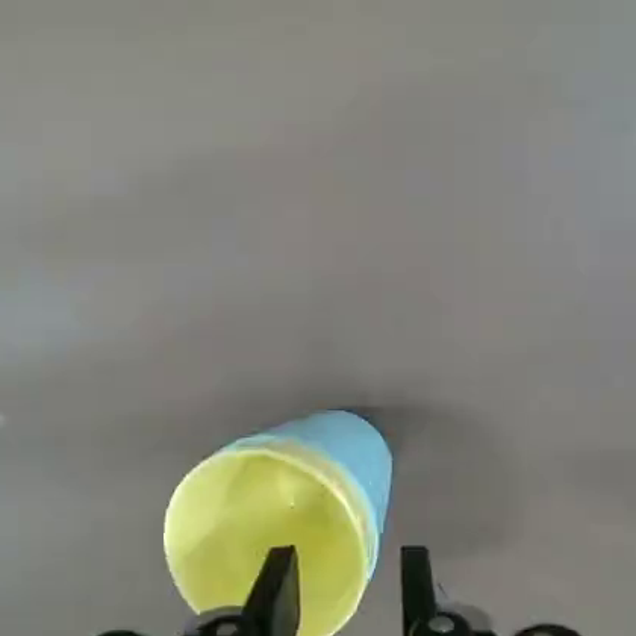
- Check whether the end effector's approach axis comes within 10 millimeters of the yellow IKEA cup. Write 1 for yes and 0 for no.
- 0
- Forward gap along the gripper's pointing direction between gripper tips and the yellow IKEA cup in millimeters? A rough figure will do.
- Estimated 74 millimeters.
